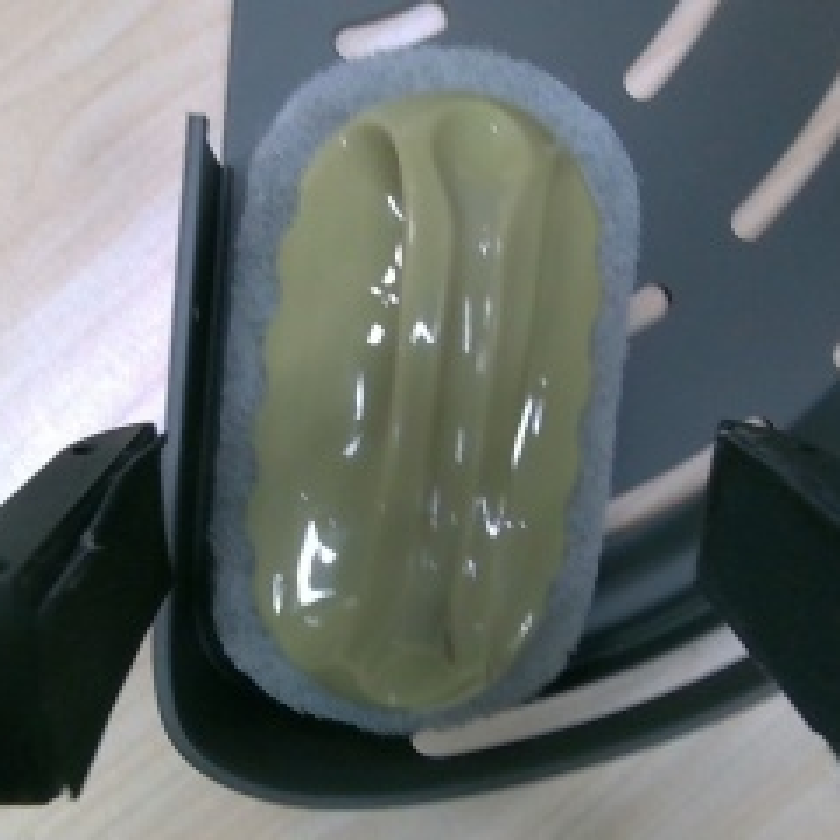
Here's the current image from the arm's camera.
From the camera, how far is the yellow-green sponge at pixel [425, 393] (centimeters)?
The depth is 13.1 cm.
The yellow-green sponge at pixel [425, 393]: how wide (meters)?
My estimate is 0.076 m.
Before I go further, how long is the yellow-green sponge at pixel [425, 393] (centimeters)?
around 13.4 cm
